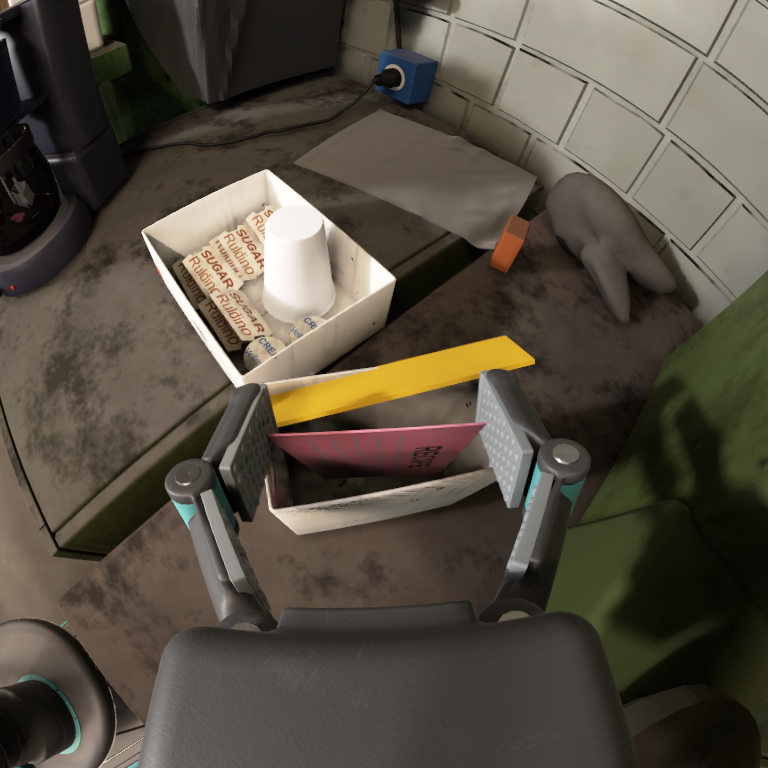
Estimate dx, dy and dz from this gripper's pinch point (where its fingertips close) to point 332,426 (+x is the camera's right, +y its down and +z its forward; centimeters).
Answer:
(-3.0, 1.5, 11.0)

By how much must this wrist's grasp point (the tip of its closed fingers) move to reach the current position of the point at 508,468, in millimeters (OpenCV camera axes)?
(40, 14, -25)

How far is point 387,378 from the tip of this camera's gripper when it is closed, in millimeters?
40

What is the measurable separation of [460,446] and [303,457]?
0.228 feet

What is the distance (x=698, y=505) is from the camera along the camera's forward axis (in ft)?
0.538

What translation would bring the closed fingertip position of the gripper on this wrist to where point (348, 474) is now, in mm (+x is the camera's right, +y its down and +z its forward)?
(-18, 43, 97)

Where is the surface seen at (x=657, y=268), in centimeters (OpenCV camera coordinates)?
(33.3, -14.1, 38.3)

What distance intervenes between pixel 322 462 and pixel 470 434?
77mm

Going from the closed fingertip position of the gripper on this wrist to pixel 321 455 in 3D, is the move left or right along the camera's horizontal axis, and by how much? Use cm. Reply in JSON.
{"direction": "left", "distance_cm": 2.4}

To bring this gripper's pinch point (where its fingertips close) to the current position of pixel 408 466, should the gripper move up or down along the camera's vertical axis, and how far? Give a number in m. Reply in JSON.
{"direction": "down", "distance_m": 0.034}

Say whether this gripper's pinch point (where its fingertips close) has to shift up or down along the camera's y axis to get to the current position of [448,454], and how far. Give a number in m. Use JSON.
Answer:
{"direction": "down", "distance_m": 0.022}

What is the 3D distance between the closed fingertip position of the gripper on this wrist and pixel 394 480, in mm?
180

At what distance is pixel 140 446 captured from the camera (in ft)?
0.934

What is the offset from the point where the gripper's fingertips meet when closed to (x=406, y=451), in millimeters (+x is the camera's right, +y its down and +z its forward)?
(13, 18, 33)

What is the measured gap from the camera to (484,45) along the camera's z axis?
440 mm

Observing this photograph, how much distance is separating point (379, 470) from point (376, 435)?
0.302ft

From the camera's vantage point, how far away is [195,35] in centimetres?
37.0

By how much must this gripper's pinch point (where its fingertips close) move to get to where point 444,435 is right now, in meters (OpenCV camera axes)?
(0.025, 0.008, 0.007)

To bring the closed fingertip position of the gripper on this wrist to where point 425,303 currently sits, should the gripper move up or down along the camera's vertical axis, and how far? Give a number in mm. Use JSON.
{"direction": "up", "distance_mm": 92}

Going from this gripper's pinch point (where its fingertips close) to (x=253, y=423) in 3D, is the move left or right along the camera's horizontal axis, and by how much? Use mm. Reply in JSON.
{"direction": "left", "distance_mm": 39}
